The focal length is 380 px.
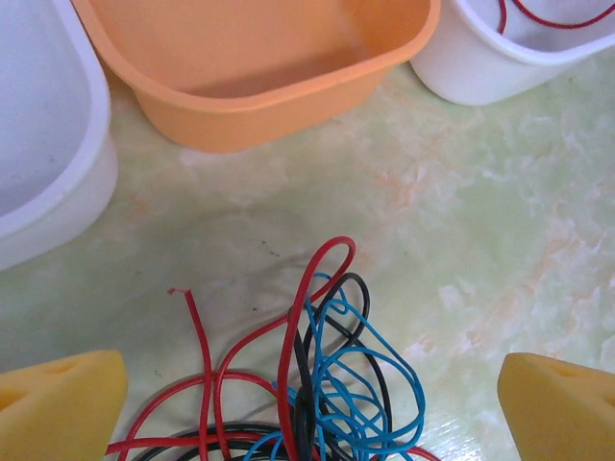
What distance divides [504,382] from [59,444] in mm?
98

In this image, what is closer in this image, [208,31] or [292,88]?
[292,88]

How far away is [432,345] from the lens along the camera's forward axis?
206 millimetres

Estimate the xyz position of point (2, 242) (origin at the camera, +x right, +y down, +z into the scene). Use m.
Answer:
(-0.105, 0.004, 0.128)

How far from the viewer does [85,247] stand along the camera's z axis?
0.590ft

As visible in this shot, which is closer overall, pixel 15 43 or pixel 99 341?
pixel 99 341

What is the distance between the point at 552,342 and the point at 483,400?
59 millimetres

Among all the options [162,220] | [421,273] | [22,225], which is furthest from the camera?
[421,273]

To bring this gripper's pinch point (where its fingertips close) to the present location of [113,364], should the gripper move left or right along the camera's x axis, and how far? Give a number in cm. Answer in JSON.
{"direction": "left", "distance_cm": 4.7}

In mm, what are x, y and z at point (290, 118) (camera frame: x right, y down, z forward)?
(-8, -54, 181)

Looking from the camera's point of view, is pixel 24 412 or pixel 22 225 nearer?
pixel 24 412

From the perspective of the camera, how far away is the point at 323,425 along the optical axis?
0.524 ft

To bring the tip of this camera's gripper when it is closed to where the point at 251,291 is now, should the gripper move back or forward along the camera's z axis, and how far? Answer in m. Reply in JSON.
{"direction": "forward", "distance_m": 0.097}

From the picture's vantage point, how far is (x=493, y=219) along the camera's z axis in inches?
9.32

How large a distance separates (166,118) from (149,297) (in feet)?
0.28

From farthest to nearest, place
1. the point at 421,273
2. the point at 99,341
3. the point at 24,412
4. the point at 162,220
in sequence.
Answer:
1. the point at 421,273
2. the point at 162,220
3. the point at 99,341
4. the point at 24,412

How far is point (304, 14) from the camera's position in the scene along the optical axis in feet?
0.79

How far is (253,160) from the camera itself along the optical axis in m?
0.21

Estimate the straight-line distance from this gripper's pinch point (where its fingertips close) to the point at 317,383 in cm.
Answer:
8.4

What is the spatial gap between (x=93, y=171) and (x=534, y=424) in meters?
0.15

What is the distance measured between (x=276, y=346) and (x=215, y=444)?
5.0cm

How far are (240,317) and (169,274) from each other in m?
0.04

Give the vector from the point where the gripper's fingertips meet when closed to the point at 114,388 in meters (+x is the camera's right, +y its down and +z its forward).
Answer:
(-0.048, 0.008, -0.005)

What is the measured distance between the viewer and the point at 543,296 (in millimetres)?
230

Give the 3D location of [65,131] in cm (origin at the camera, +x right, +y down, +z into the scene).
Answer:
(-12.2, -5.0, 18.8)

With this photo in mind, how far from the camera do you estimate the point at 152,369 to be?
0.17 metres

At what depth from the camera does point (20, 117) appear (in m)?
0.18
